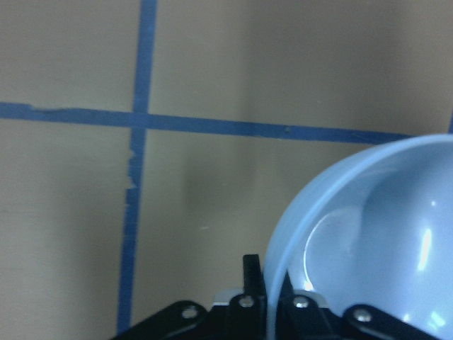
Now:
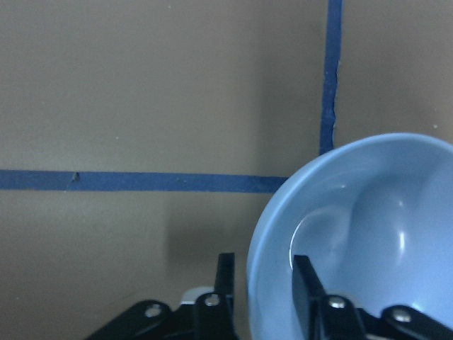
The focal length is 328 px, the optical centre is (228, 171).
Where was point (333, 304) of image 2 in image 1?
on the gripper
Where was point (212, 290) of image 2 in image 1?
on the gripper
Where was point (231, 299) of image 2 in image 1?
on the gripper
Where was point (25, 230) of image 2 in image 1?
out of view
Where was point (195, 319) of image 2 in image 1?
on the gripper
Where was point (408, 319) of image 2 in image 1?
on the gripper
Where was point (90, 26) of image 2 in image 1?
out of view
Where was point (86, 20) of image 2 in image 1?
out of view
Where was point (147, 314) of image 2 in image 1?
on the gripper
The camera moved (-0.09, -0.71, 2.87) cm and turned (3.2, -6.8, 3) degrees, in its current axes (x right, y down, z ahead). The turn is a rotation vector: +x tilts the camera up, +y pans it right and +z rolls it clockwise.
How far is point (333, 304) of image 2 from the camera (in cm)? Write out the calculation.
Match in image 1: it moves with the camera, so can't triangulate
Depth ≈ 11.4 cm
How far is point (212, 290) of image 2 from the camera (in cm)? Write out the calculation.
Match in image 1: it moves with the camera, so can't triangulate
Depth ≈ 12.7 cm
